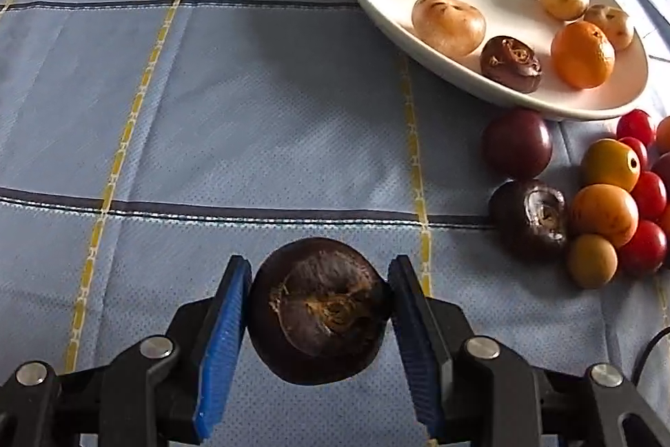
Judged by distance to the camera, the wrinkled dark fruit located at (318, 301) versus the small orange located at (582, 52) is closer.
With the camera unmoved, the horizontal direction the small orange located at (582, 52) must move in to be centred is left.
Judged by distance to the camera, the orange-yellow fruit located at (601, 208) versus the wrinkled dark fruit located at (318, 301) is farther.
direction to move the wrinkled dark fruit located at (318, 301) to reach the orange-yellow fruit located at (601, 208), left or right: right
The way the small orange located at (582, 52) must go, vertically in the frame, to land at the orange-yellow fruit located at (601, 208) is down.
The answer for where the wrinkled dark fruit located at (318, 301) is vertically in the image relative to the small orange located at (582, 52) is down.
